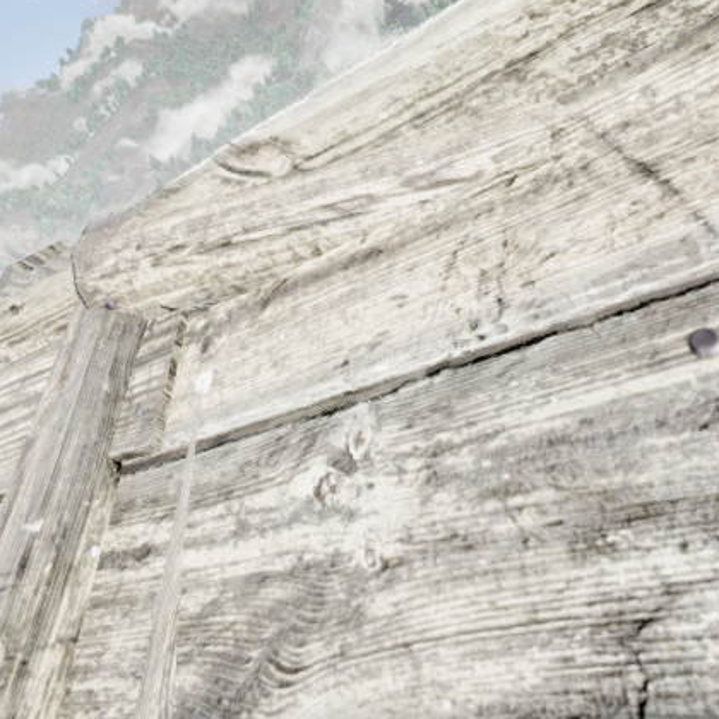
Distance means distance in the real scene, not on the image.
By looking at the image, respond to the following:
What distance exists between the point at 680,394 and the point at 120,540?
114 cm

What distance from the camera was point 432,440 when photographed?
2.98 feet

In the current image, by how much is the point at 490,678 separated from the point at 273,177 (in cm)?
116

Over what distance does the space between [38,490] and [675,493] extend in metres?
1.32

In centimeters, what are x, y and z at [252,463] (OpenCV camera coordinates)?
(-21, 20, 113)

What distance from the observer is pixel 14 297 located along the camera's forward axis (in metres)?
1.88

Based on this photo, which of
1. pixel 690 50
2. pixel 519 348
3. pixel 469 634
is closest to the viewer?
pixel 469 634

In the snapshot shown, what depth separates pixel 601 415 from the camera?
0.76 meters

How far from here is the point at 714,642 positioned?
0.59m

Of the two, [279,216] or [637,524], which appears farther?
[279,216]

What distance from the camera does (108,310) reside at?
1.63 m

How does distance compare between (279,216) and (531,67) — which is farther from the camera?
(279,216)

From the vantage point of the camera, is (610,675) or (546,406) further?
(546,406)

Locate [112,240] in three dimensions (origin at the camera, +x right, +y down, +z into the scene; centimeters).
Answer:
(-70, -35, 156)

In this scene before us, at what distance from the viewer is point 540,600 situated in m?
0.71

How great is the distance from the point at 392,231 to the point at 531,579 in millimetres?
763

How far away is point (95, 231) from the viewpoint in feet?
5.40

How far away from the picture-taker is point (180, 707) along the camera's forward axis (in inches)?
38.0

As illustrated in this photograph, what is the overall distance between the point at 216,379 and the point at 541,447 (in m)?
0.82

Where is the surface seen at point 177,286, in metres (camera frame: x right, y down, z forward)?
(-0.49, -0.21, 1.50)

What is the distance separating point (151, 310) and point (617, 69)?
51.8 inches

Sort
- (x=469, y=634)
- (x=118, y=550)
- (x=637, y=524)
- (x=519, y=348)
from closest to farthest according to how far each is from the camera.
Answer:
1. (x=637, y=524)
2. (x=469, y=634)
3. (x=519, y=348)
4. (x=118, y=550)

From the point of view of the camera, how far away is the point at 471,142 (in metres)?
1.14
